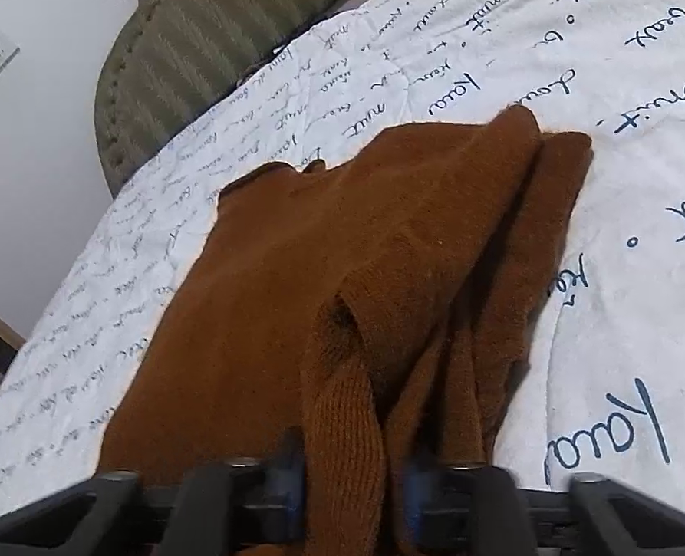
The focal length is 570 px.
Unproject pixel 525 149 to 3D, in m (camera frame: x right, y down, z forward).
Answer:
(0.068, -0.048, 0.201)

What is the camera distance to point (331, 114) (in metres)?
0.487

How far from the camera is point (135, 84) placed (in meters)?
1.270

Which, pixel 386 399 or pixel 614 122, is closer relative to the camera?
pixel 386 399

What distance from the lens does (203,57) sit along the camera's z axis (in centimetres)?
131.3

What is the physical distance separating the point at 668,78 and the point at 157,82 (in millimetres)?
1294

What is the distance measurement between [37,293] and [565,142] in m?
1.415

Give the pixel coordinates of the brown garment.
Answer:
[354,268]

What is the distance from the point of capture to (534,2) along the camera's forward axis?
0.352m

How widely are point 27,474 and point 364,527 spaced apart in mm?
412

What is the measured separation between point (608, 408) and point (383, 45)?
47.4 centimetres

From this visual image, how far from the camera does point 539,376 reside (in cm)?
15.9

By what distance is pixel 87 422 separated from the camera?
38.4cm

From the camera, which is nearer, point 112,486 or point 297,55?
point 112,486

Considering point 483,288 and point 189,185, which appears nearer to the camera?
point 483,288

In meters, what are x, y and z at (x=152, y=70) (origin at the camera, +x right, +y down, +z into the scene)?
(-0.461, -0.508, 1.276)

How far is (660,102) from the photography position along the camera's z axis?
0.197 metres

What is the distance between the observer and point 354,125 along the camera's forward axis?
1.421ft
